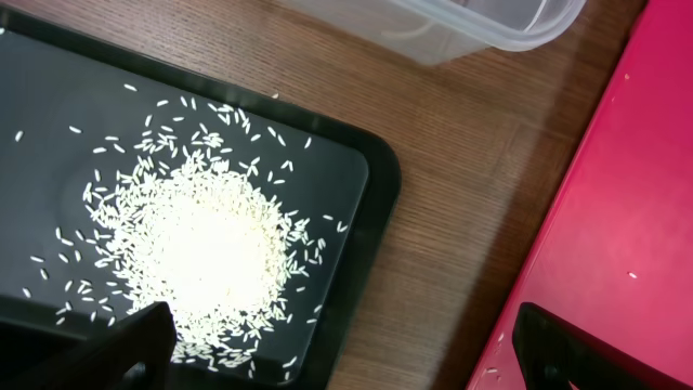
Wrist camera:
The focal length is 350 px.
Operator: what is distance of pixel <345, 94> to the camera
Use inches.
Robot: Roughly 8.2 inches from the viewpoint.
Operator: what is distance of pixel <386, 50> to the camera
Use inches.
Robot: Roughly 8.1 inches from the viewpoint.
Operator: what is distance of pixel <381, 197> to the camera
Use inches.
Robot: Roughly 8.4 inches from the viewpoint.
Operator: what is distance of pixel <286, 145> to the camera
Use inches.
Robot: Roughly 8.1 inches from the viewpoint.
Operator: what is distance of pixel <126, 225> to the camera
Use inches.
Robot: Roughly 8.1 inches from the viewpoint.
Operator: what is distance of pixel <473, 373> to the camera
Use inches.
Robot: Roughly 9.8 inches from the viewpoint.
